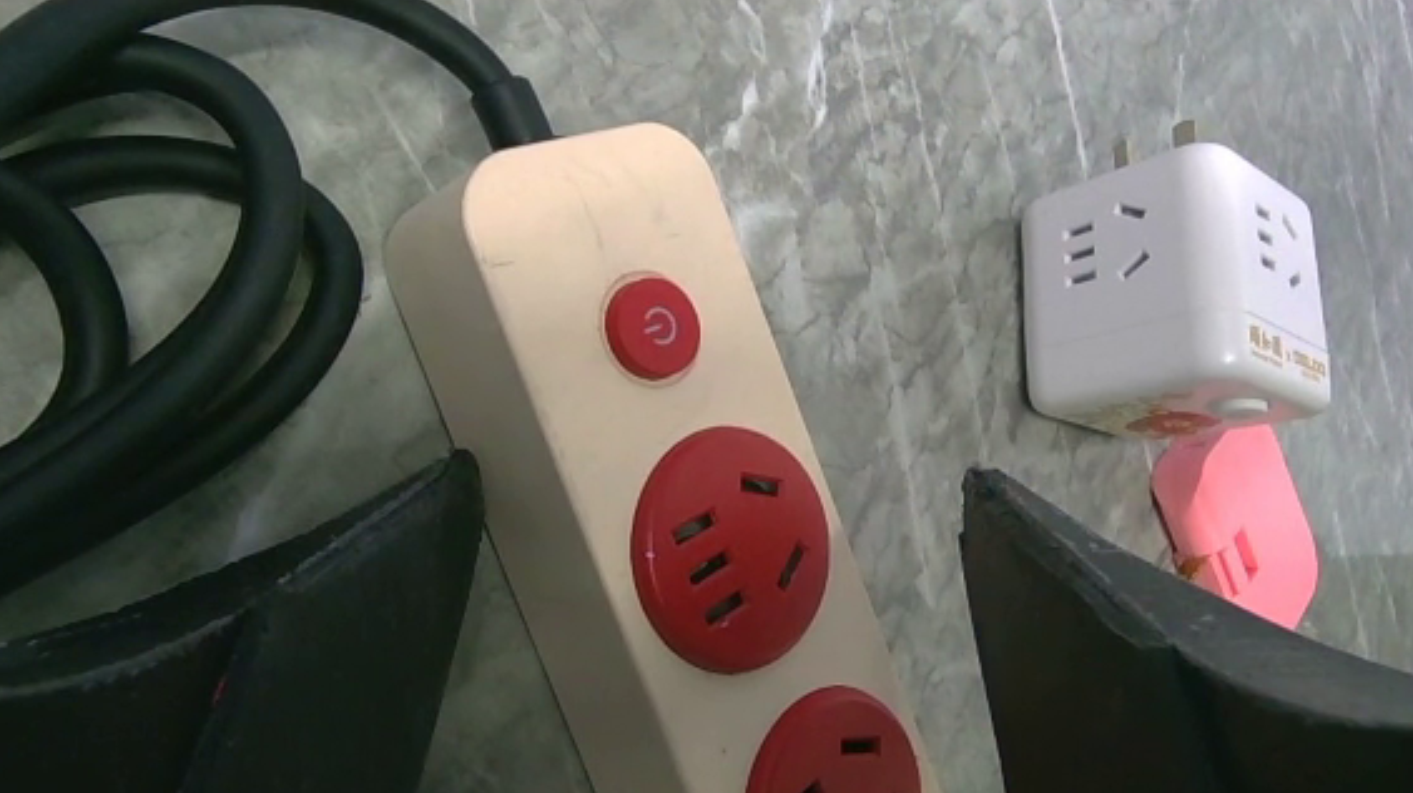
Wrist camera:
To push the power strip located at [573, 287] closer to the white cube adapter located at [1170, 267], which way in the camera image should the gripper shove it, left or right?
Right

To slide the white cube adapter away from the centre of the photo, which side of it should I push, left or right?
Left

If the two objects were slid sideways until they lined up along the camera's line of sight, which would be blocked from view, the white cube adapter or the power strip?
The white cube adapter

